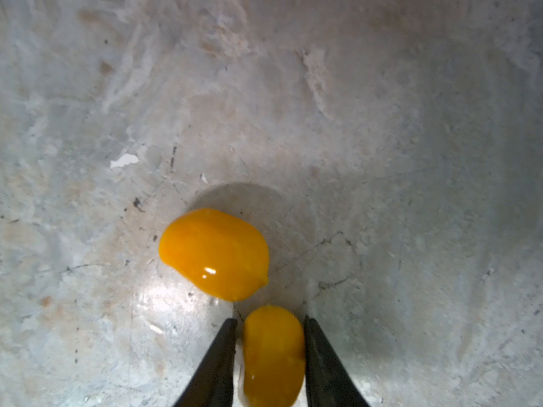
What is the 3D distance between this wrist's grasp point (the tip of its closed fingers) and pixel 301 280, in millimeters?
24

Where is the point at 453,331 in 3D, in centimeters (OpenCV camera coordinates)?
(8.0, 5.3, 10.3)

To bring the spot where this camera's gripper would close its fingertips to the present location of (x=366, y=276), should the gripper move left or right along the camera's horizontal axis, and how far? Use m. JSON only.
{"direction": "right", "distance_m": 0.042}

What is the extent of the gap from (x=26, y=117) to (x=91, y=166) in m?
0.030

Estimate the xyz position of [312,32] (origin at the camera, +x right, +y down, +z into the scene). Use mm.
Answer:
(15, -60, 87)

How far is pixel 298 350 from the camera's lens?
0.081 metres

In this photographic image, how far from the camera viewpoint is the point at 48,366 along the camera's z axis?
0.100 meters

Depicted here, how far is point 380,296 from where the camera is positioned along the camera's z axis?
0.328 ft

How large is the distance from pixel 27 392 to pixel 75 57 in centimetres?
13.7

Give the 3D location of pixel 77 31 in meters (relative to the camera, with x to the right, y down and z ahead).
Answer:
(-0.074, -0.061, 0.084)

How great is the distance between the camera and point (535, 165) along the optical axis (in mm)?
95

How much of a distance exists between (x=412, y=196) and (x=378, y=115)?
0.033m

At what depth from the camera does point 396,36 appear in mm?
88

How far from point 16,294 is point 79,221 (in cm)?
4.2

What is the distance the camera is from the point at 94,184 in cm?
9.1

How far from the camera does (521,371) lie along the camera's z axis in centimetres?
10.6

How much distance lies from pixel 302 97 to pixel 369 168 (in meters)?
0.037

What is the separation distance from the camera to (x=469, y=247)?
3.87 inches

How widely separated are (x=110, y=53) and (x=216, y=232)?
0.254ft

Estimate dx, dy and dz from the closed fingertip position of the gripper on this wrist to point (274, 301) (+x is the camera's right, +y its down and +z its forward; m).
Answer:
(0.003, -0.011, 0.003)

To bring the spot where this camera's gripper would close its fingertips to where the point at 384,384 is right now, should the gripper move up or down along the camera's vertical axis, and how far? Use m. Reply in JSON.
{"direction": "down", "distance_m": 0.026}

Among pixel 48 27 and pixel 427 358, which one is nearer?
pixel 48 27

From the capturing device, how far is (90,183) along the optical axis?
9.1 cm
